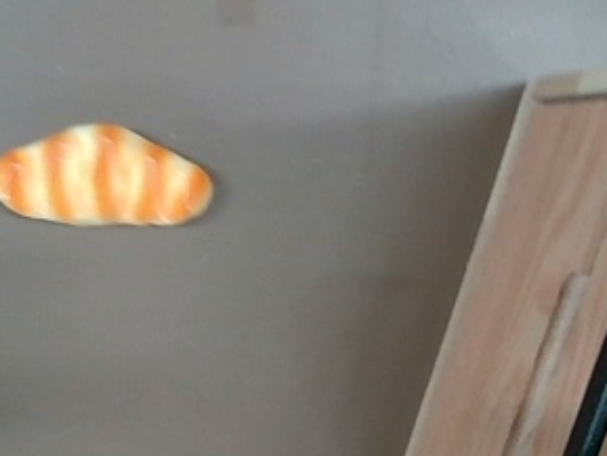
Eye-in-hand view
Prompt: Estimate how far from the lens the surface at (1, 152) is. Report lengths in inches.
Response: 20.3

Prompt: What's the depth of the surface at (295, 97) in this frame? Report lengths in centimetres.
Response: 53.5

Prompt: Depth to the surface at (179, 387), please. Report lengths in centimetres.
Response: 54.7

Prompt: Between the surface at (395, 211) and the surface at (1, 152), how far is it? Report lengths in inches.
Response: 10.3

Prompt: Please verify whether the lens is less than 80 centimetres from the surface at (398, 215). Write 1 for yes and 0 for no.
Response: 1

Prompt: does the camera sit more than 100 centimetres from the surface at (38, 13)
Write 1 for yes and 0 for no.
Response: 0

